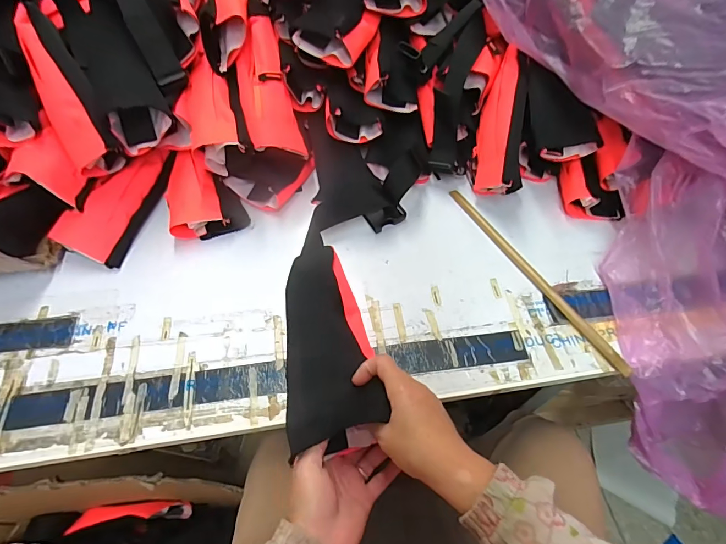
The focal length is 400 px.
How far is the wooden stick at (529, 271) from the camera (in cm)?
55.0
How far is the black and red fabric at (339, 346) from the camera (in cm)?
45.8
